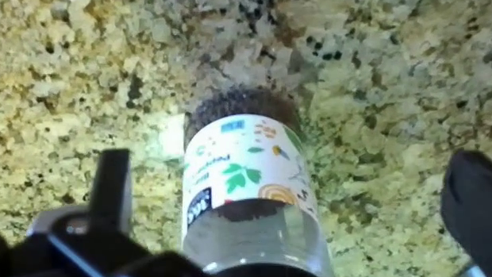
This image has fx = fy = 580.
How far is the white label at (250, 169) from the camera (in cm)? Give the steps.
Physical size: about 6.2 cm
Opposite edges: (183, 181), (305, 161)
Size in pixels = sqrt((305 - 183)^2 + (181 - 161)^2) = 124 px
Distance from the camera = focal length * physical size / size in pixels = 580 * 6.2 / 124 = 29.0 cm
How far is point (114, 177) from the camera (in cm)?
13.9
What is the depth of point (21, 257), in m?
0.114
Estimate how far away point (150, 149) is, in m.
0.356
